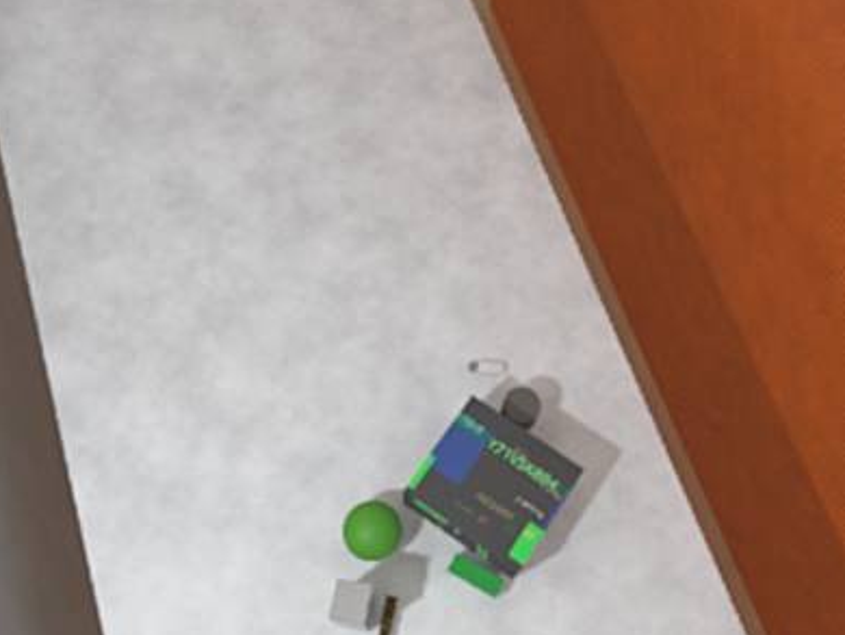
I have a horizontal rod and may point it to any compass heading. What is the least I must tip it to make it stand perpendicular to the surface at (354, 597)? 90 degrees
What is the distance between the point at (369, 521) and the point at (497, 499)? 14.0cm
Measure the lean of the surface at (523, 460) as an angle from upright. 90 degrees
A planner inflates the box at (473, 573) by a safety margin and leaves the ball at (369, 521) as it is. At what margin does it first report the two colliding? 6.0cm
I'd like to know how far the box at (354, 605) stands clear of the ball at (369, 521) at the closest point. 3.1cm
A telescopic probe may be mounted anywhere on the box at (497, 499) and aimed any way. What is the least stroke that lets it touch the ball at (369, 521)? 1.6cm
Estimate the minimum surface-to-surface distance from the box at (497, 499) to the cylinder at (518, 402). 0.9cm
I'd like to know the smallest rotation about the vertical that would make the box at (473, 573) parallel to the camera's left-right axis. 30 degrees
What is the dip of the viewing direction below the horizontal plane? 68 degrees
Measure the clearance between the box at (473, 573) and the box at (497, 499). 1.0cm
